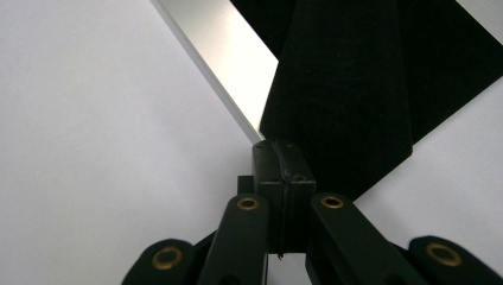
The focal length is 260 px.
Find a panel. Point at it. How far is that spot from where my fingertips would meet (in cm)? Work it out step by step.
Where the fingertips would meet: pixel (271, 157), depth ≈ 11.2 cm
Panel: pixel (231, 36), depth ≈ 13.0 cm
Forward = object depth - fingertip depth = 13.0 - 11.2 = 1.8 cm
Right of the fingertips ≈ -1.8 cm
Down from the fingertips ≈ -6.0 cm
Distance = sqrt(forward^2 + right^2 + down^2) = sqrt(1.8^2 + (-1.8)^2 + (-6.0)^2) = 6.5 cm
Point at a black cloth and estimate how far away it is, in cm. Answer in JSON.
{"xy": [350, 89], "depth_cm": 12.3}
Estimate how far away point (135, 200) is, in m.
0.107
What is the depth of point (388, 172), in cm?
11.6
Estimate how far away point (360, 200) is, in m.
0.112
